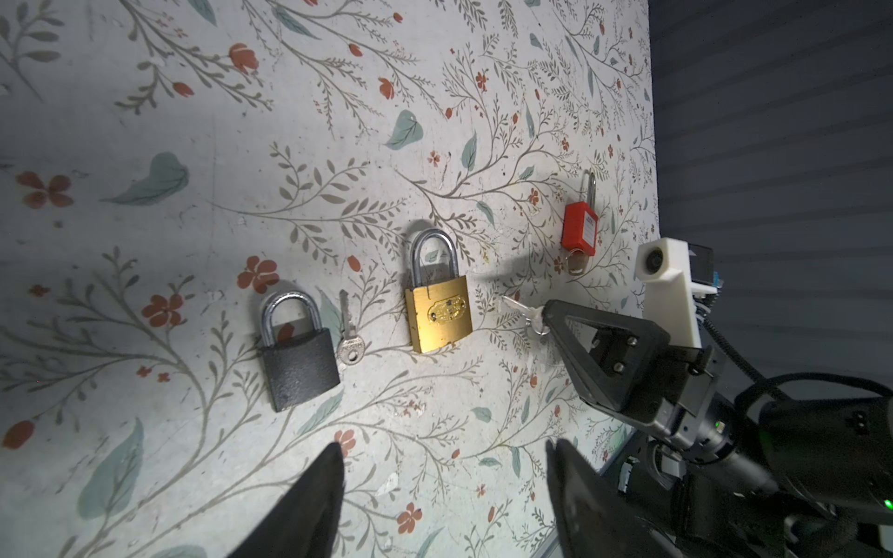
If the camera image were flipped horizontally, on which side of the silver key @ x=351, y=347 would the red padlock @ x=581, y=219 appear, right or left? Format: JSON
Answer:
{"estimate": "left"}
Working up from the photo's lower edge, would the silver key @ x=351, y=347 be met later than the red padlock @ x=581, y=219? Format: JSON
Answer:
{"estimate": "no"}
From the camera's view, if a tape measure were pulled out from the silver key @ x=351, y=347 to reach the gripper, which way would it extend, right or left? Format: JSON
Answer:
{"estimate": "right"}
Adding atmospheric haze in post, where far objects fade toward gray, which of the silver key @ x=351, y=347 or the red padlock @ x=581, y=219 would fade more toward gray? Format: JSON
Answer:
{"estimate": "the red padlock"}
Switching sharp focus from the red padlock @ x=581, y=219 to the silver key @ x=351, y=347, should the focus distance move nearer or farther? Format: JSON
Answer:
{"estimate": "nearer"}
